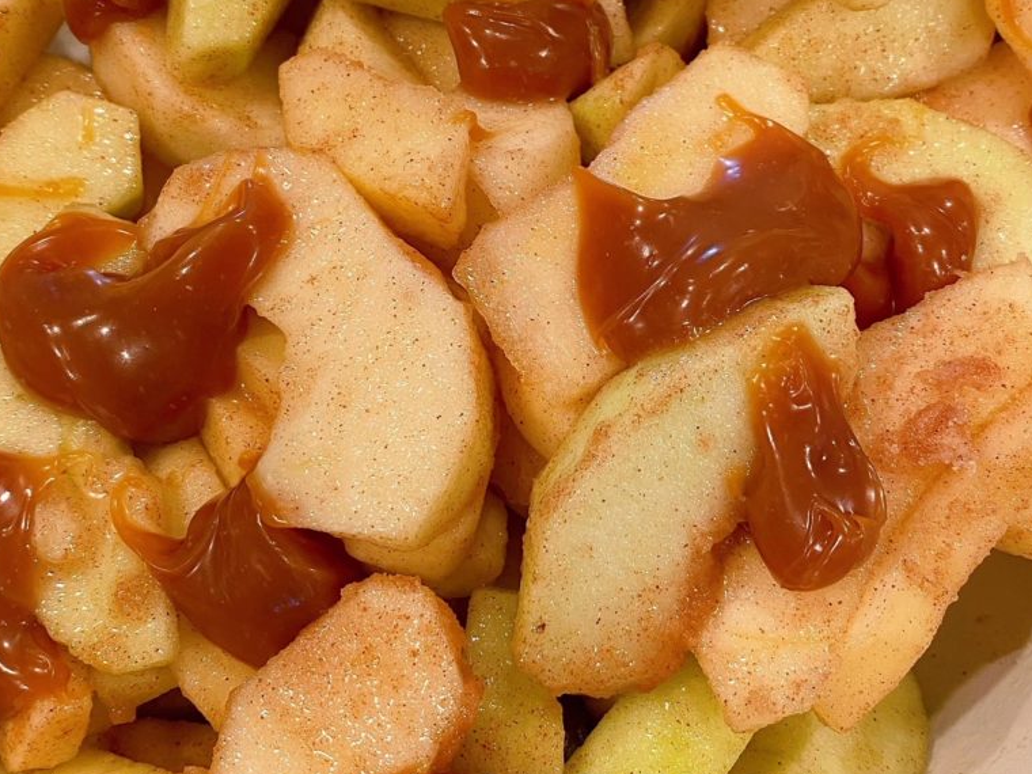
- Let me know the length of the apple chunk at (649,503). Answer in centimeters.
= 5.9
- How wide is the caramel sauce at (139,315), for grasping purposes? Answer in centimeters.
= 3.4
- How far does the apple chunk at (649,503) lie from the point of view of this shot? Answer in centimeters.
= 28.1
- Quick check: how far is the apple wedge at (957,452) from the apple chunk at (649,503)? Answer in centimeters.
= 4.2
